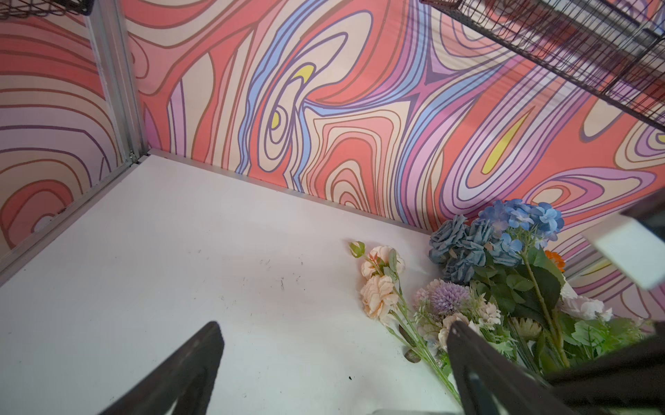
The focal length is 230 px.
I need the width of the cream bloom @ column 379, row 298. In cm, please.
5.5 cm
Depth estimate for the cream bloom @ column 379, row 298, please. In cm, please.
37.4 cm
